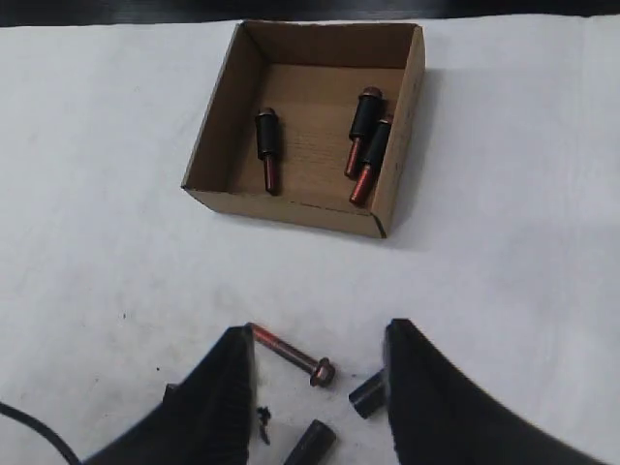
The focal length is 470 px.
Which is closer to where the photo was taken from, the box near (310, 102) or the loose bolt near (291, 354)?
The loose bolt.
